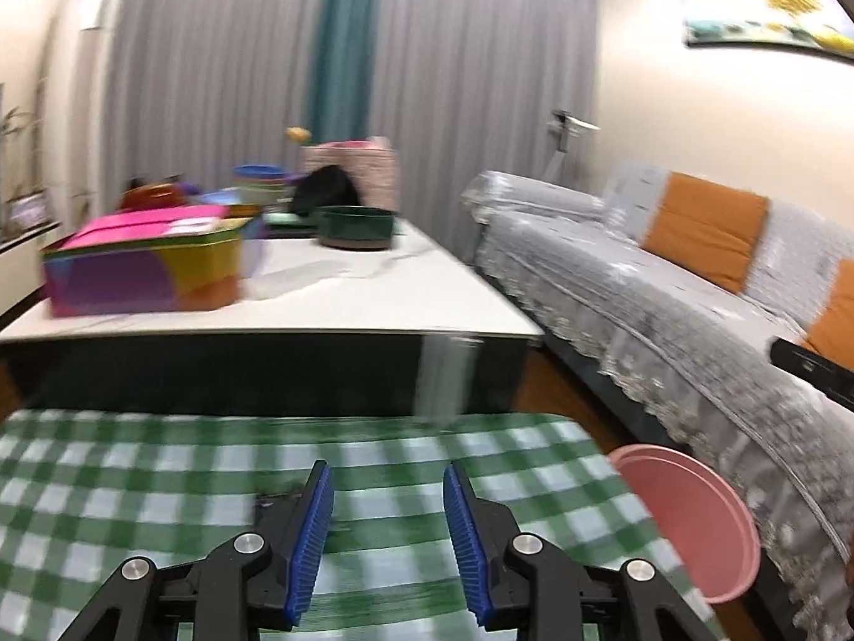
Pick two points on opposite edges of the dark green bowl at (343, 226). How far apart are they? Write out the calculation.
Real span ≈ 12.5 cm
Edge pixels: (316, 228), (393, 228)
Span in the image = 393 - 316 = 77 px
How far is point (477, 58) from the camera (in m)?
1.627
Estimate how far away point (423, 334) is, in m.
0.341
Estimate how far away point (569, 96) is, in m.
1.775
